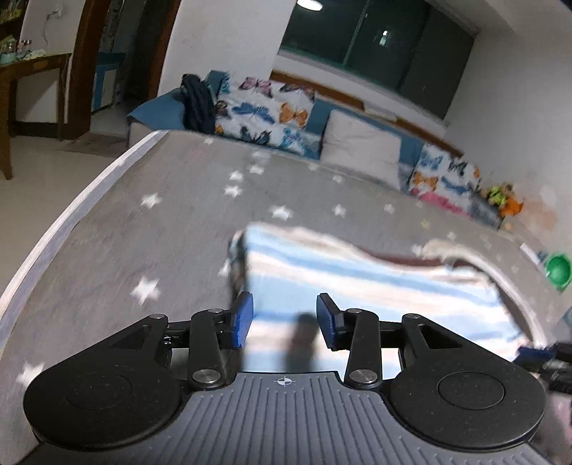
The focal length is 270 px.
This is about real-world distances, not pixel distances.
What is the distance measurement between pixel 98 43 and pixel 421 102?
10.579ft

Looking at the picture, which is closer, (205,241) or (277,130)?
(205,241)

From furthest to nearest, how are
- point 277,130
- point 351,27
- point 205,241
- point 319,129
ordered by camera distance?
point 351,27, point 319,129, point 277,130, point 205,241

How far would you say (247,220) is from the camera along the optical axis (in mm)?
290

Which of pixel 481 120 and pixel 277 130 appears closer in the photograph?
pixel 277 130

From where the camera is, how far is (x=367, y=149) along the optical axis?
1.68 meters

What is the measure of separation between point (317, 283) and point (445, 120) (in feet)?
10.55

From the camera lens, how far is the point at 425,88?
2293 mm

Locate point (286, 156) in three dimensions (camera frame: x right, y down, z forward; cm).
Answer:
(0.3, -15.1, 50.1)

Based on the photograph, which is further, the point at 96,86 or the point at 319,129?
the point at 96,86

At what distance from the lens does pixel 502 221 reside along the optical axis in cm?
153.4

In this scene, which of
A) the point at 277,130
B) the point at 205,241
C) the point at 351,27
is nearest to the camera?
the point at 205,241

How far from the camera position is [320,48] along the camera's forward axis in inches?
80.53

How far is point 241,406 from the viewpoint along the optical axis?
0.05m

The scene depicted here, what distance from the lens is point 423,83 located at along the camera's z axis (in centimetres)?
226.4

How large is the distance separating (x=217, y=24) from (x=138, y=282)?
1.90 meters

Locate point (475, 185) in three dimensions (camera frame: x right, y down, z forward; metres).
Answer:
(1.566, -0.409, 1.766)

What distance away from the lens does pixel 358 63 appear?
7.071ft

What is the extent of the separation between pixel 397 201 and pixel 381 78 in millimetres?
2435

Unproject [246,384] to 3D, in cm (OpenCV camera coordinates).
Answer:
(-1.0, 3.8, 6.1)

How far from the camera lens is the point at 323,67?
6.637ft

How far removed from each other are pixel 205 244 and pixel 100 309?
0.11m

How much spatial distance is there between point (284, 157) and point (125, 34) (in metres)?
3.71
